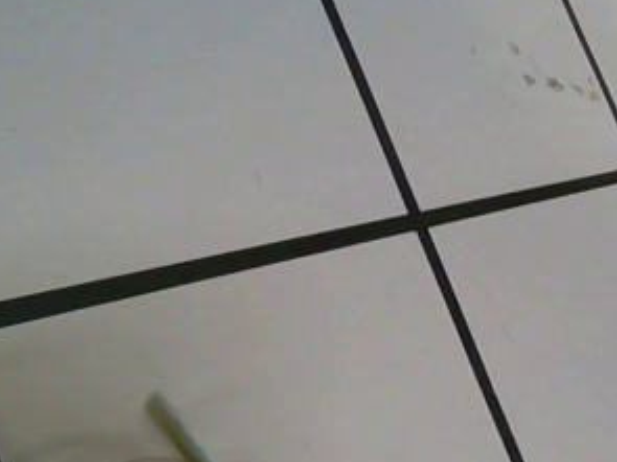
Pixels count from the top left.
| depth to the point at (x=569, y=155) | 224 millimeters. |
| the point at (x=210, y=371) distance from viewpoint | 136 millimeters. |
| farther of the point at (x=59, y=448) and the point at (x=61, y=21) | The point at (x=61, y=21). |
| Distance (the point at (x=193, y=19), the point at (x=61, y=21)) | 27 millimeters. |
